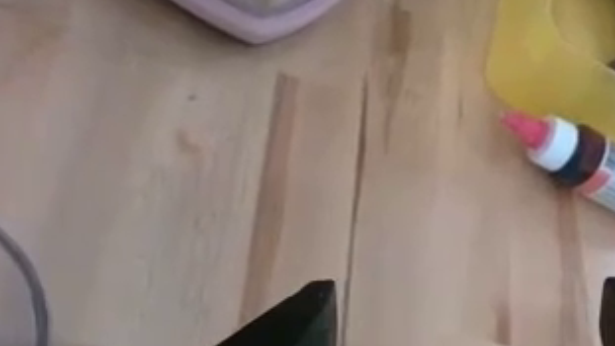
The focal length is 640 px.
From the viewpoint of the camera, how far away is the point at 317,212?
0.292m

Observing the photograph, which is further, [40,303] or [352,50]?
[352,50]

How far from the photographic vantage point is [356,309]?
28.0cm

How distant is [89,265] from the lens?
0.827ft

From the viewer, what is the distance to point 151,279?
0.257m

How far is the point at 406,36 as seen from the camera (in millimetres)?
350

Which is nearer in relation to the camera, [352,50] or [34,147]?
[34,147]

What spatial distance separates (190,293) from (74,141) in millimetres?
74

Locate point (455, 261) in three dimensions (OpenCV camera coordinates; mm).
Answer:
(72, 43, 306)

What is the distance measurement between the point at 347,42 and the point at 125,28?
0.104 metres

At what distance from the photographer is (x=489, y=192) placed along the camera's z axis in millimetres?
329

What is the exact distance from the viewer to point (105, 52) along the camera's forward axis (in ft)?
0.942

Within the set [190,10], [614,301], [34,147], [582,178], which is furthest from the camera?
[582,178]

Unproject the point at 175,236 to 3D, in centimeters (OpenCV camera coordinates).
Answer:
(-5.1, 2.5, 26.7)

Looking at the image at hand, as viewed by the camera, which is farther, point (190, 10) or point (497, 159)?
point (497, 159)

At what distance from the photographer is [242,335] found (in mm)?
85

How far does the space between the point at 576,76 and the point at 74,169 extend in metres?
0.232

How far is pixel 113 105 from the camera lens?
280 millimetres

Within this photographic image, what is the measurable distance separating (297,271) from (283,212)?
0.088 feet

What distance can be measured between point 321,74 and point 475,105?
9.0cm

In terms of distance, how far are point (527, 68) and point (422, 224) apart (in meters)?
0.099

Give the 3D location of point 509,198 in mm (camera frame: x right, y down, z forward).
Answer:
(108, 13, 332)

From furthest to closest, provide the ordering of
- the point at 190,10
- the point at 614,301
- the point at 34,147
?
the point at 190,10 → the point at 34,147 → the point at 614,301
